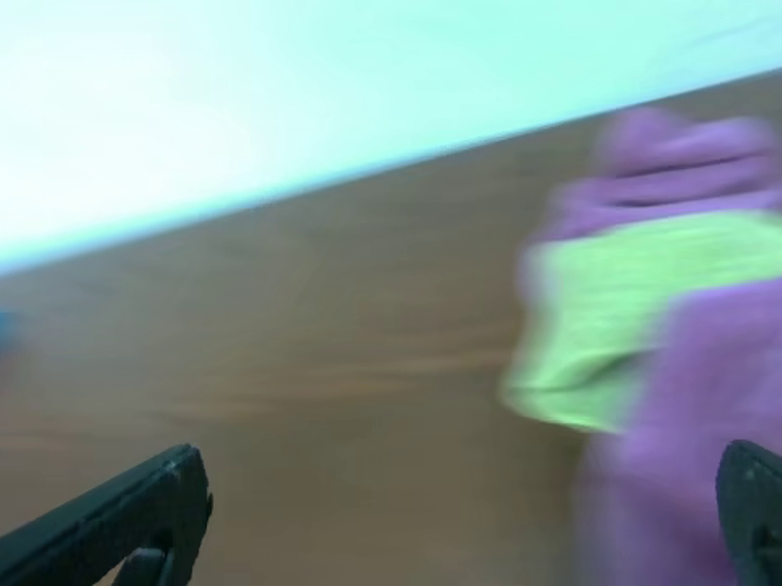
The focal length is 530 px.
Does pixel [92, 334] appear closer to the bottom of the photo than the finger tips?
No
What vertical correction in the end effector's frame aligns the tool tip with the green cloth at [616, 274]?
Down 0.034 m
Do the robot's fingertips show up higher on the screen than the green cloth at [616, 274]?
No
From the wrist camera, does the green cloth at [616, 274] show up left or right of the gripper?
Right
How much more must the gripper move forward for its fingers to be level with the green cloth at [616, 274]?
~0.180 m
